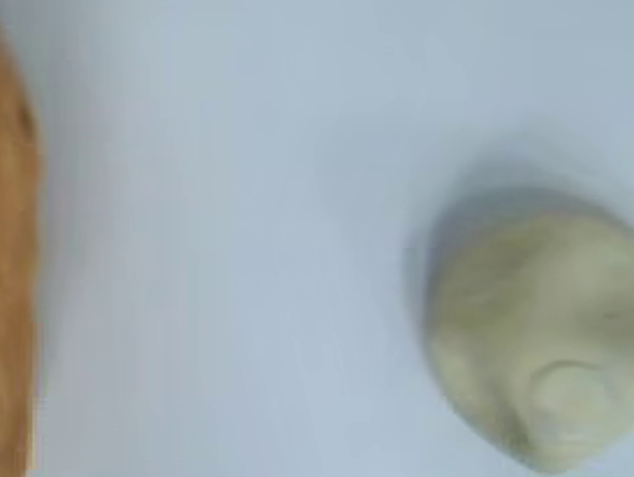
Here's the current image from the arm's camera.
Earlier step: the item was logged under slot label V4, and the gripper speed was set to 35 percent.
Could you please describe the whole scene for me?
A rounded, pale yellowish-green object with a smooth, lumpy surface rests on a plain, light bluish-white surface at the right. At the left edge, part of an orange-brown object is visible. The space between them is empty, and the image is rather blurry.
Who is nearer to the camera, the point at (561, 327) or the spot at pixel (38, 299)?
point at (561, 327)
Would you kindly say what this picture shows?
It shows a pale, rounded, lumpy object and part of an orange-brown object on a plain, light-coloured surface.
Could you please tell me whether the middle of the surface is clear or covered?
The middle of the surface is clear.
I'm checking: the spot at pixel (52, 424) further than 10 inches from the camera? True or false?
true
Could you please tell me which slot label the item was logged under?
Slot label V4
